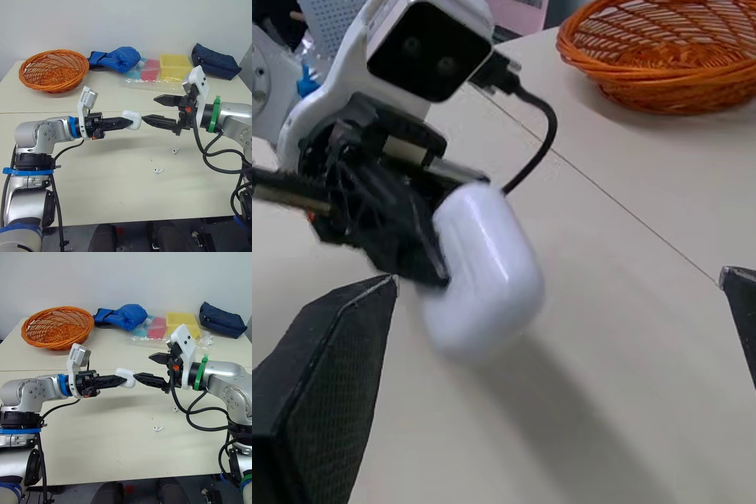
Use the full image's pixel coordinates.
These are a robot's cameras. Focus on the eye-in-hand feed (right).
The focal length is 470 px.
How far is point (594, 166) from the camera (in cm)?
47.0
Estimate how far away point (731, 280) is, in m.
0.099
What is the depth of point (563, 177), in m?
0.458
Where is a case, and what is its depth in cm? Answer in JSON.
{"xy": [483, 267], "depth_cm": 13.4}
